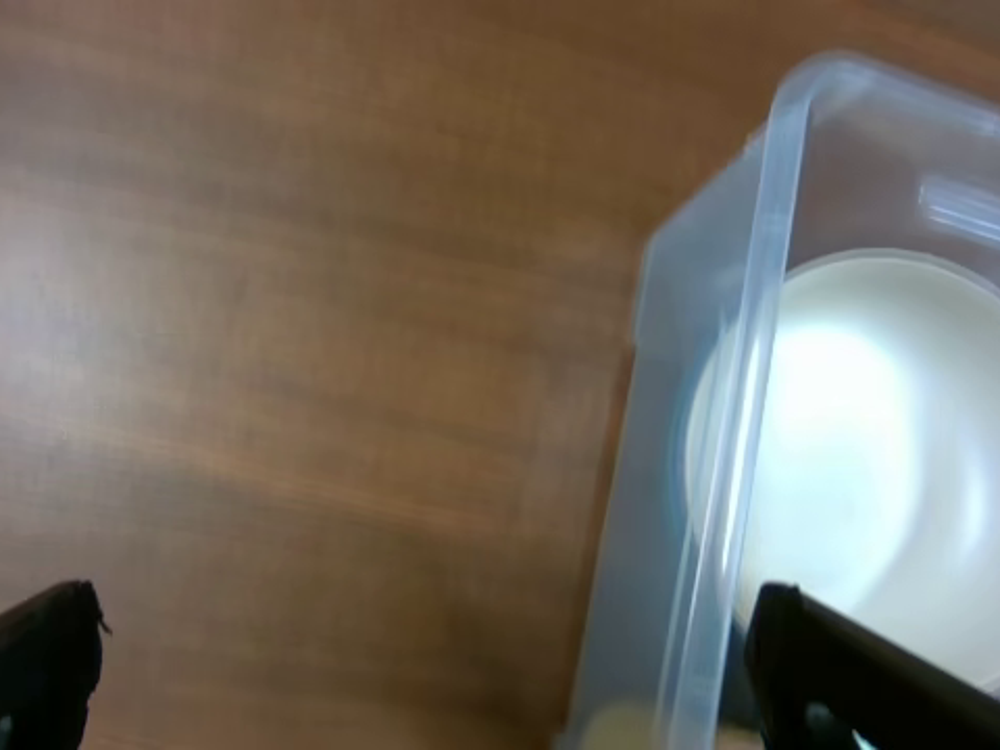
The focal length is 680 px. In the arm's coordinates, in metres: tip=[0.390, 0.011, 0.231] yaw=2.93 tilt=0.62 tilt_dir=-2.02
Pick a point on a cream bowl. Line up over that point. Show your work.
Cream bowl: at (896, 459)
Spot straight below the gripper: (341, 515)
Error right in the picture ~ 0.284 m
Error up in the picture ~ 0.031 m
Picture right, in the arm's axes = (cos(yaw), sin(yaw)) = (cos(2.93), sin(2.93)) = (-0.978, 0.210)
Picture up, in the arm's axes = (-sin(yaw), cos(yaw)) = (-0.210, -0.978)
Move = error right * picture right + error up * picture up = 0.284 * (-0.978, 0.210) + 0.031 * (-0.210, -0.978) = (-0.284, 0.029) m
New position = tip + move = (0.390, 0.011) + (-0.284, 0.029) = (0.106, 0.040) m
Length of the move = sqrt((-0.284)**2 + 0.029**2) = 0.285 m
Lined up before moving (within 0.02 m)? 0.285 >= 0.02, so no
